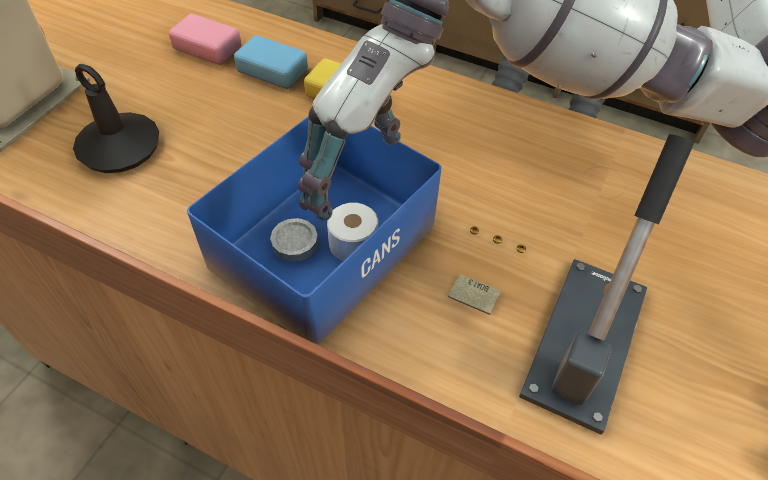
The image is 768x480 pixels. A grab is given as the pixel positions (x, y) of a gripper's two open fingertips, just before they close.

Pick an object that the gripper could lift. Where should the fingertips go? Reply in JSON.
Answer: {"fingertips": [[79, 90], [112, 80]]}

